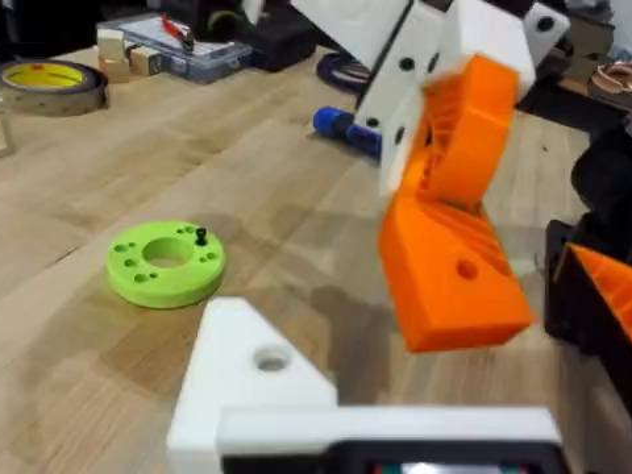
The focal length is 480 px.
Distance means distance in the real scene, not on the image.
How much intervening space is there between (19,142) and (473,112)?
1.624ft

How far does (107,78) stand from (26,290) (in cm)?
34.4

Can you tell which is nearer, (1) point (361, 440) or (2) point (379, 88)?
(1) point (361, 440)

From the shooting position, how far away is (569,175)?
688mm

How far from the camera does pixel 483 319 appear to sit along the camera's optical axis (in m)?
0.144

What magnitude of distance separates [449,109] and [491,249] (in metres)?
0.056

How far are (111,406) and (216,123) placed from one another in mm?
407

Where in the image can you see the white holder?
[254, 377]

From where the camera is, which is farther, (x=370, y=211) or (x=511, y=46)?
(x=370, y=211)

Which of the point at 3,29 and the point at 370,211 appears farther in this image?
the point at 3,29

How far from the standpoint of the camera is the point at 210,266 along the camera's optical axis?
1.236 feet

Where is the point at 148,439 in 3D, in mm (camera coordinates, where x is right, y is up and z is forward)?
(-97, -117, 281)

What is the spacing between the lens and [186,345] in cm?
33.8

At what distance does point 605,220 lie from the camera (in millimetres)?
392

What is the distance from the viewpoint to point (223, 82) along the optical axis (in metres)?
0.728

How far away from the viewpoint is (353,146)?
0.633 m

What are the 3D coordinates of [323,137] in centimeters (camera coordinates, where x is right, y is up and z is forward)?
(1.0, 13.2, 63.8)

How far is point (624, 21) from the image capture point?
1.784 m
